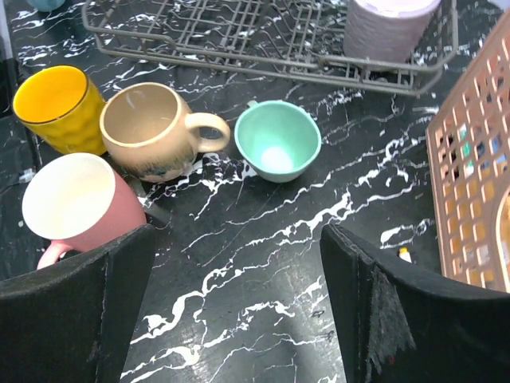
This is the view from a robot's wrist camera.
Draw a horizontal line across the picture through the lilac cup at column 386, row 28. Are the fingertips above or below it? The fingertips appear below the lilac cup at column 386, row 28 in the picture.
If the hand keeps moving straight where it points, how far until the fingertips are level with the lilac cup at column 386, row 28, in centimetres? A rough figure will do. For the fingertips to be even with the lilac cup at column 386, row 28, the arm must advance 29 cm.
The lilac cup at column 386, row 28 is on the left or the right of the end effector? The lilac cup at column 386, row 28 lies to the gripper's right.
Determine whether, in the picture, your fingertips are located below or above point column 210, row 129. In the picture, the fingertips are below point column 210, row 129.
